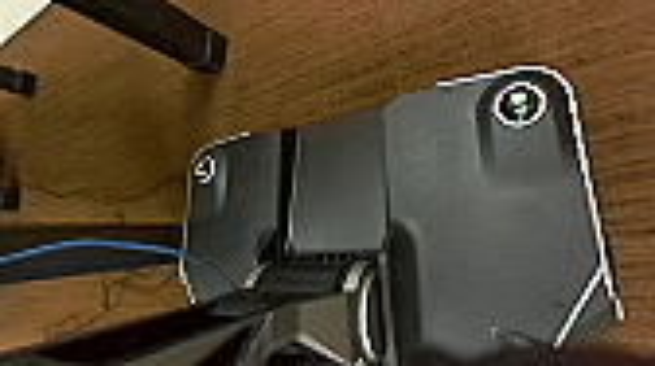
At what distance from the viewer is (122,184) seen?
1145 mm

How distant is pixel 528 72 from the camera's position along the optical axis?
425 mm

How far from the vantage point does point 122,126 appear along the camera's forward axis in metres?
1.17

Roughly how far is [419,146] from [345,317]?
248 mm

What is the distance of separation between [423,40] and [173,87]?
748 millimetres

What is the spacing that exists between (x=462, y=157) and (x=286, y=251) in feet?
1.02

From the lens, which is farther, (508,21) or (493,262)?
(508,21)

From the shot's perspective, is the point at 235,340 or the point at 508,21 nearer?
the point at 235,340

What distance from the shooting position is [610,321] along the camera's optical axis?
0.37 metres

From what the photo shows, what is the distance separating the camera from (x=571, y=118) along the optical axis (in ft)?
1.32

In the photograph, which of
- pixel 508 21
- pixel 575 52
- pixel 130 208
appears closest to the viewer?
pixel 575 52

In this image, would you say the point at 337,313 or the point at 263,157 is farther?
the point at 263,157

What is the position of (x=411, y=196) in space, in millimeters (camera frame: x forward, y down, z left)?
(474, 19, -113)

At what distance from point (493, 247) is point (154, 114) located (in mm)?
1045

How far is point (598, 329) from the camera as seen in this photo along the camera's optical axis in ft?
1.21

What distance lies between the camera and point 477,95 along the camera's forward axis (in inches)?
17.97

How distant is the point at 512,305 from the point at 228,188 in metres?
0.49

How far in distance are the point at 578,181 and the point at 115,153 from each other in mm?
1268

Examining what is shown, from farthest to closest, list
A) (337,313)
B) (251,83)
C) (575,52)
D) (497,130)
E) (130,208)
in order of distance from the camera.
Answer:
(130,208), (251,83), (575,52), (497,130), (337,313)

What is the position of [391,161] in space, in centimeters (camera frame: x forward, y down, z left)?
(50.0, -3.0, -9.2)

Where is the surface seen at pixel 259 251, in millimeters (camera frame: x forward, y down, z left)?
(580, 113, 111)

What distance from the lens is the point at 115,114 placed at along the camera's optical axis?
3.929 ft

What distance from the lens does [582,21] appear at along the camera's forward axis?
1.788 ft
